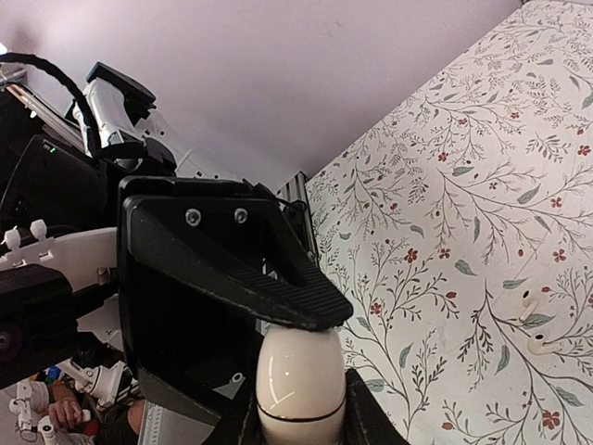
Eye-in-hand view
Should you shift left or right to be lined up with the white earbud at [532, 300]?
Right
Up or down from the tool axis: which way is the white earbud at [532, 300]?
Down
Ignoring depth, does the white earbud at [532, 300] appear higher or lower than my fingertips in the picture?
Higher
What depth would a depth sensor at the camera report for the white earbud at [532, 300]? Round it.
0.22 meters
